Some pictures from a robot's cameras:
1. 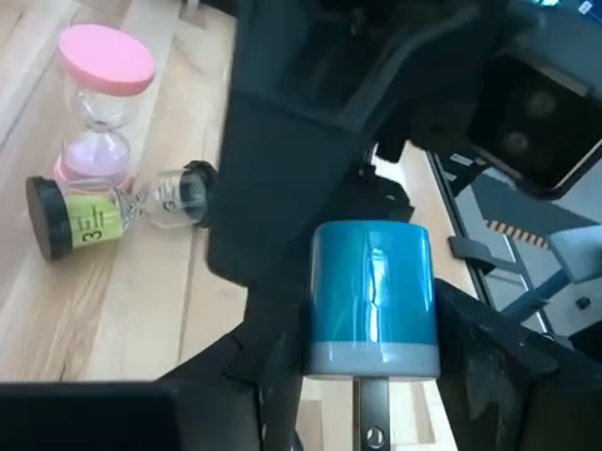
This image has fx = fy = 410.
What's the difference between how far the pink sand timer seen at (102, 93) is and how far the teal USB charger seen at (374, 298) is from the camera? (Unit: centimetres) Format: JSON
{"answer_cm": 12.4}

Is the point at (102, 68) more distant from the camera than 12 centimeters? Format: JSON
{"answer": true}

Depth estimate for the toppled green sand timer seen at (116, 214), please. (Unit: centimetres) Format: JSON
{"answer_cm": 24.3}

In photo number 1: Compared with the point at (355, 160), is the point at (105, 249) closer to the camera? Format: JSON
{"answer": false}

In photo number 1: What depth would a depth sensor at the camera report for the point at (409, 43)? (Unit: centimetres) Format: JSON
{"answer_cm": 8.4}

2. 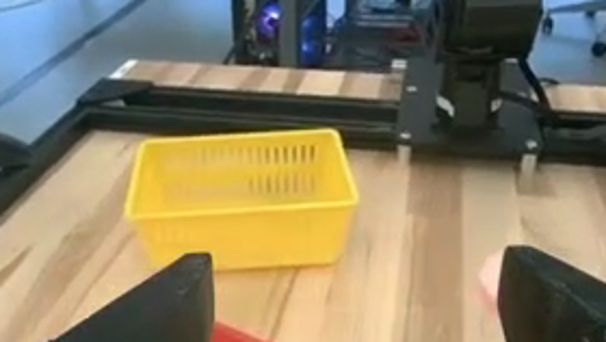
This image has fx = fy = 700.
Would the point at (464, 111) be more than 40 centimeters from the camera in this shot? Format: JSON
{"answer": true}

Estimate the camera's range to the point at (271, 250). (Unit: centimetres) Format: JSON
{"answer_cm": 47.5}

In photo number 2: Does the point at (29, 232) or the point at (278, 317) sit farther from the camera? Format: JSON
{"answer": "point at (29, 232)"}

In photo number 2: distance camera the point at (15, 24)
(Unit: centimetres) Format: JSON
{"answer_cm": 370.3}

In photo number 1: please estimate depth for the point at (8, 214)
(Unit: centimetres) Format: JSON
{"answer_cm": 24.4}

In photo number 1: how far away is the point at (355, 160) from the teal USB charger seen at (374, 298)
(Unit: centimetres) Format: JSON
{"answer_cm": 3.0}

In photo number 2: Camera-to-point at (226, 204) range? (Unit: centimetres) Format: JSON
{"answer_cm": 55.2}

